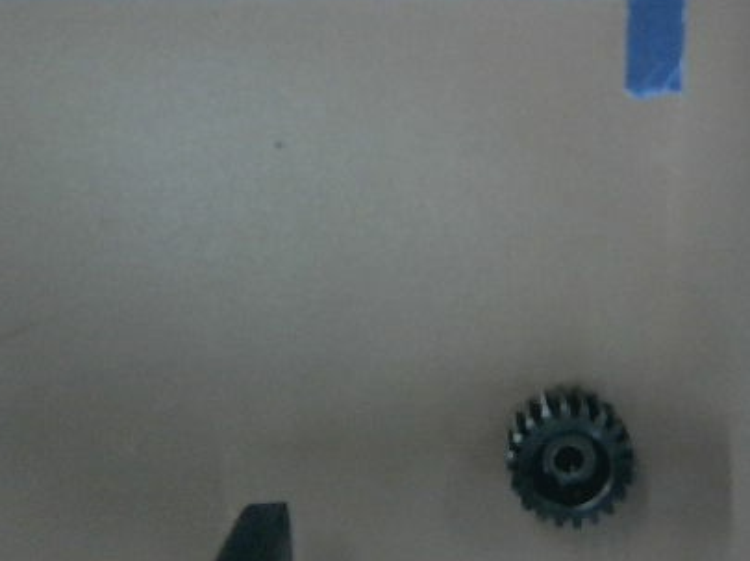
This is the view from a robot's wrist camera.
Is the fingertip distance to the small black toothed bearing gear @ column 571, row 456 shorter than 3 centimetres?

yes

